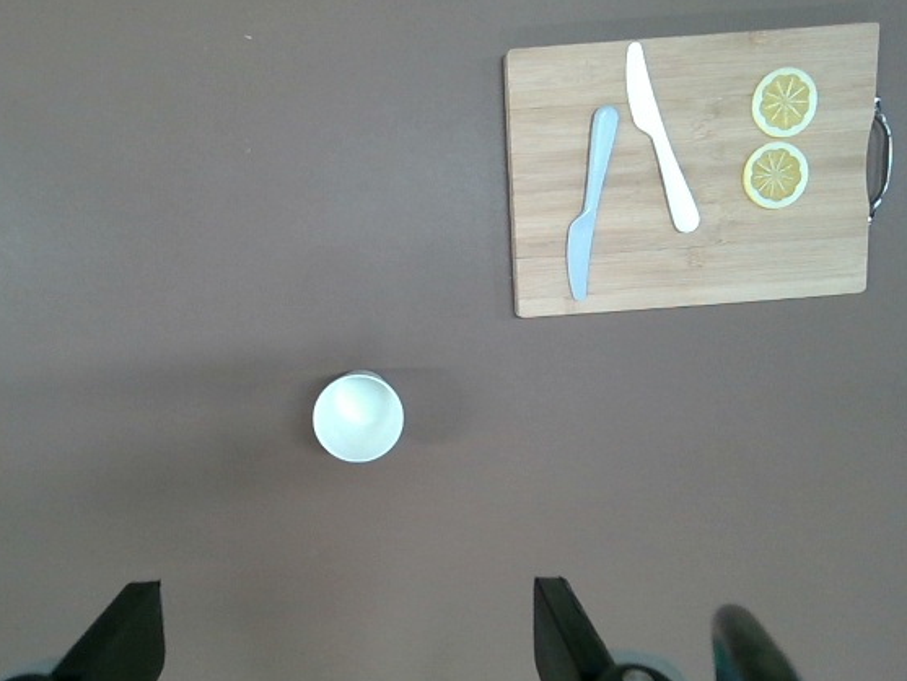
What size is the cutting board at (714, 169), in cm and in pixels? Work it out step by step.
Physical size ≈ 32.9 cm
Edge pixels: (508, 184), (867, 158)
Size in the image = √((867 - 508)² + (184 - 158)²) = 360 px
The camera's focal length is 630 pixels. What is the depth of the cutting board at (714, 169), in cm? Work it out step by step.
Distance from the camera = focal length × physical size / size in the image = 630 × 32.9 / 360 = 57.6 cm
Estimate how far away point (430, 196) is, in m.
0.58
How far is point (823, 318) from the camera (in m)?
0.60
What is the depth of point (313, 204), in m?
0.58
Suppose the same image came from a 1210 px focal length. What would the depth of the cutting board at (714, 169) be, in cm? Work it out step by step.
Distance from the camera = focal length × physical size / size in the image = 1210 × 32.9 / 360 = 110.6 cm
